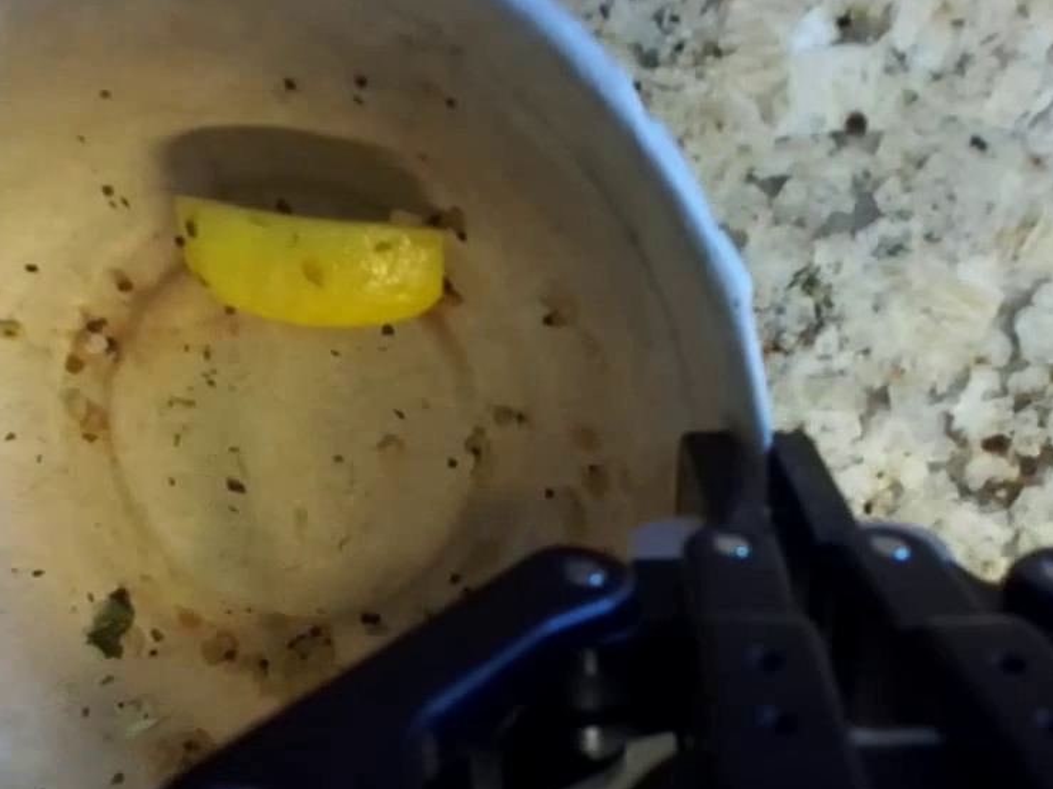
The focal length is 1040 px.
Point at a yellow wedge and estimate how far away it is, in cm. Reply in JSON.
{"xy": [314, 265], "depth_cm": 20.0}
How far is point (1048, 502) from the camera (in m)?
0.25
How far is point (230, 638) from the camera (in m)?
0.25
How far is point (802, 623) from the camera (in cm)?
10.4
